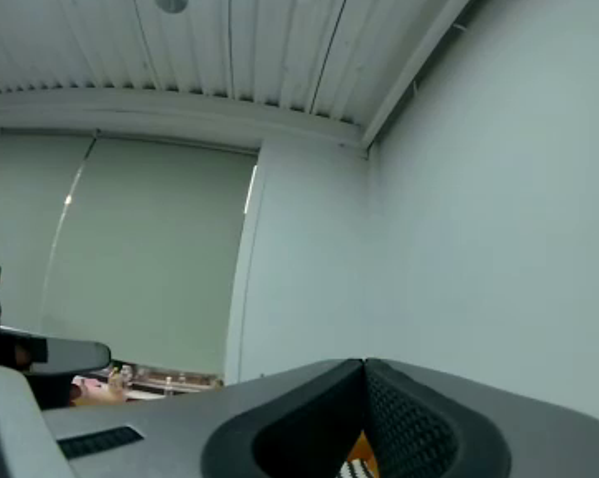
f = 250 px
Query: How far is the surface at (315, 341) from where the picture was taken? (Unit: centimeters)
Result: approx. 174.8 cm
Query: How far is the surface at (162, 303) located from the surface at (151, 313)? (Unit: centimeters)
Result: approx. 12.5 cm
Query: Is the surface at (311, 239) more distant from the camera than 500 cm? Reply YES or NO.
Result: NO
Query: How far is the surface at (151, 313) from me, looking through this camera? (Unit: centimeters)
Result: approx. 189.1 cm
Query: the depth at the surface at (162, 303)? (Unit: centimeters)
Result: approx. 191.8 cm
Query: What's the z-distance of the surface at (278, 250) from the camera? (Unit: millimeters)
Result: approx. 1918 mm
